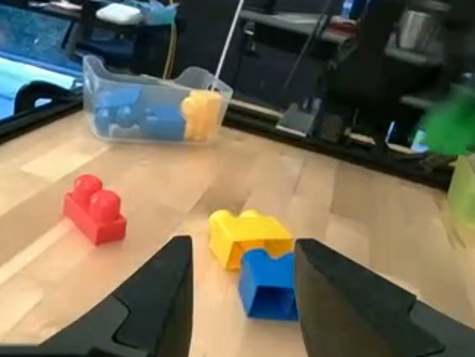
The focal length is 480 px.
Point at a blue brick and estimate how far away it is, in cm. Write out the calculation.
Location: (267, 278)
Opposite edges: (268, 253), (268, 318)
Size in pixels = 318 − 253 = 65 px
True size ≈ 5.1 cm
Depth = focal length × true size / size in pixels = 480 × 5.1 / 65 = 37.7 cm
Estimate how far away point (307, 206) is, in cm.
56.7
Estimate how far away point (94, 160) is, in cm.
57.2
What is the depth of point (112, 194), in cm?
42.0
